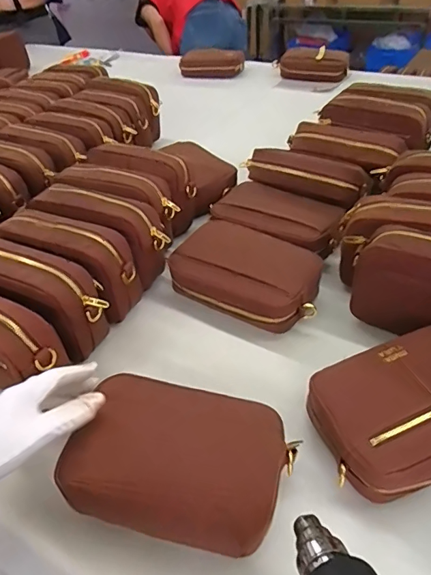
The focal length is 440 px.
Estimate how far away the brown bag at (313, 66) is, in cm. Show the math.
Opposite edges: (279, 62), (349, 67)
Actual span ≈ 19.6 cm
Span in the image = √((349 − 279)² + (67 − 62)²) = 70 px
Depth = focal length × actual span ÷ span in the image = 440 × 19.6 ÷ 70 = 123.2 cm
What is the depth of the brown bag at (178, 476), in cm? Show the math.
Opposite edges: (67, 440), (278, 494)
Actual span ≈ 19.8 cm
Span in the image = √((278 − 67)² + (494 − 440)²) = 218 px
Depth = focal length × actual span ÷ span in the image = 440 × 19.8 ÷ 218 = 40.0 cm
